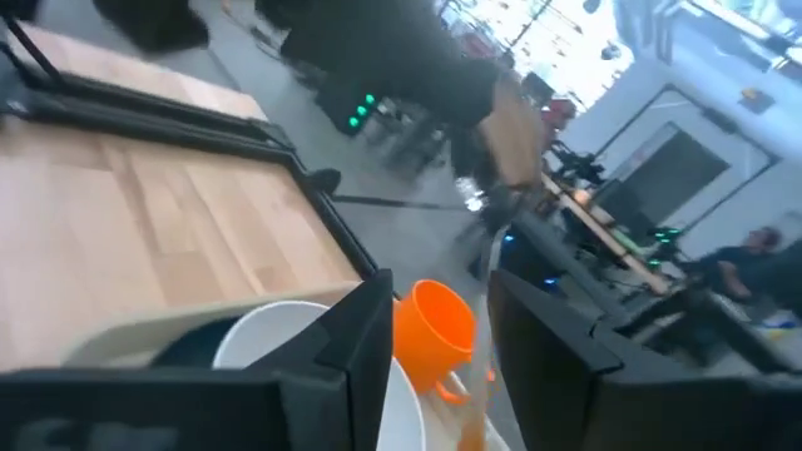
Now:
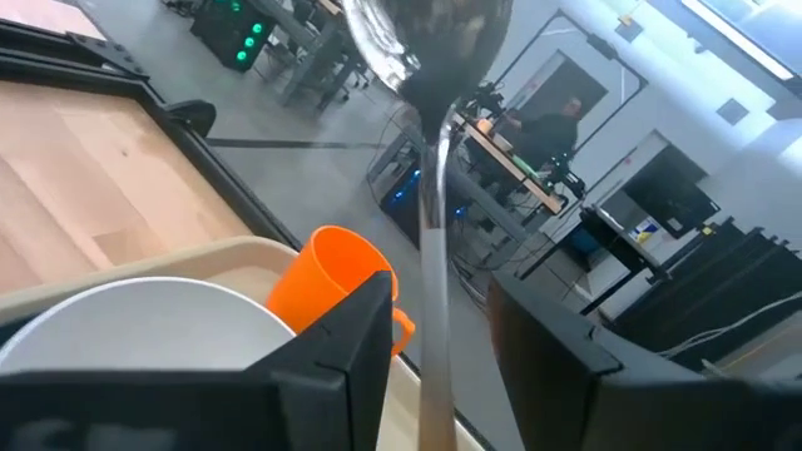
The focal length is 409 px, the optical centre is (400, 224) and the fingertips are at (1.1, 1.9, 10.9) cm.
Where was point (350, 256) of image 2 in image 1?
[447, 309]
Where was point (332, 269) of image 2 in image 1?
[433, 320]
